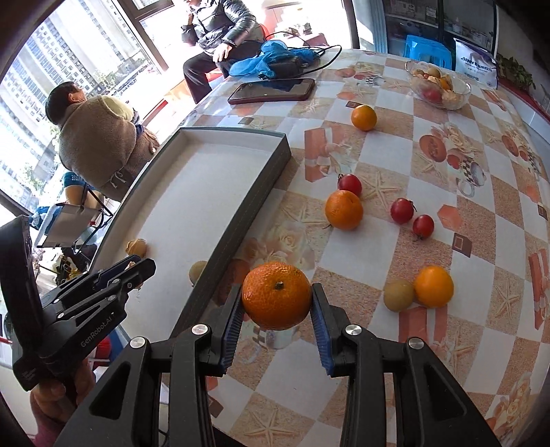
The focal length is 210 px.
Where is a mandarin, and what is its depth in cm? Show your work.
Location: (277, 295)
Endpoints: (241, 295), (311, 295)
Apparent span = 311 - 241 = 70 px
Real span ~ 3.5 cm
Distance = focal length * real span / apparent span = 210 * 3.5 / 70 = 10.5 cm
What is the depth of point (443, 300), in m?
0.124
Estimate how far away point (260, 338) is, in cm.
17.3
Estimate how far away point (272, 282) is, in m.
0.099
